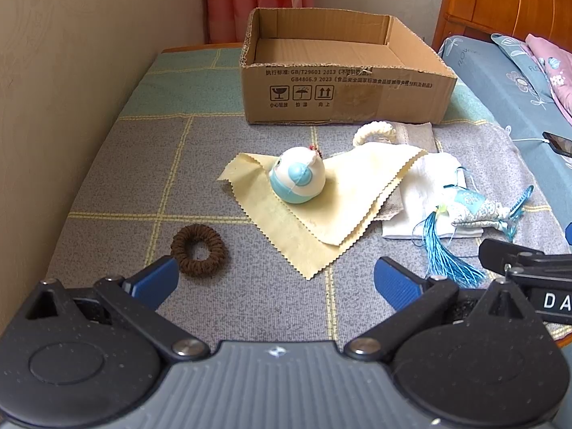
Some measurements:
Which would a vertical shutter slit moving right-to-left across the frame expose last, the brown scrunchie or the tassel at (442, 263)?
Options: the tassel | the brown scrunchie
the brown scrunchie
If the wrist camera were aimed at the white-and-blue plush ball, which way should it pan to aim at the tassel, left or right?
Options: right | left
right
Should the camera swing right or left to carry the brown scrunchie away from the centre of the view?
Options: right | left
right
